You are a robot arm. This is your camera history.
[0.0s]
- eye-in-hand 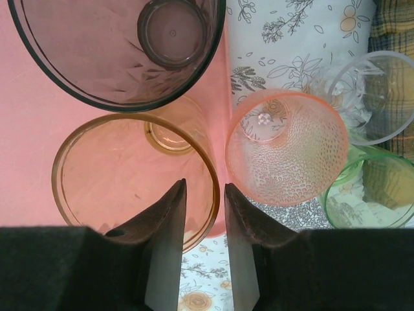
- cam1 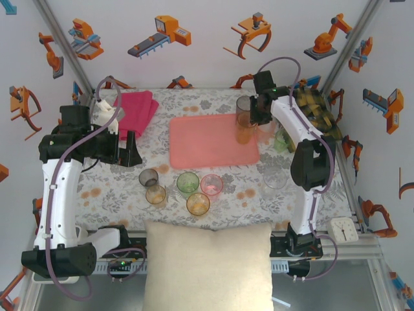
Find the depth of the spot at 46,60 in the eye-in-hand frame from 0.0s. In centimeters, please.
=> 10.5
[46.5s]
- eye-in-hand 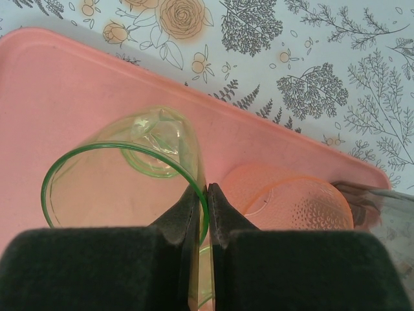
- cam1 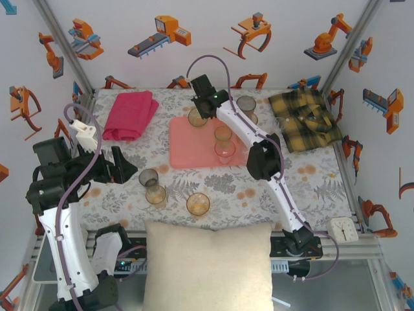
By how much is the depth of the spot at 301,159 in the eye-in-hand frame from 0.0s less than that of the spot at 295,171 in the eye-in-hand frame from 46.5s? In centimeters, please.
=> 4.2
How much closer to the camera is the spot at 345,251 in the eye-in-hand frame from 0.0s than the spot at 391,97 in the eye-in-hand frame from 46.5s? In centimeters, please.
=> 22.6
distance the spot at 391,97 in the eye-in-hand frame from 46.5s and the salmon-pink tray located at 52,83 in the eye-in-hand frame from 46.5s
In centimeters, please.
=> 32.0
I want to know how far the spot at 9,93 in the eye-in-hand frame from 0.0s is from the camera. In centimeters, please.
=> 25.0
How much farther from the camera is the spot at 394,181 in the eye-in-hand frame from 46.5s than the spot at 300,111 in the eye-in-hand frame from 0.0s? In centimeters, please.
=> 5.4
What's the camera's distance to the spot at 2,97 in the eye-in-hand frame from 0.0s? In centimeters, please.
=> 25.1
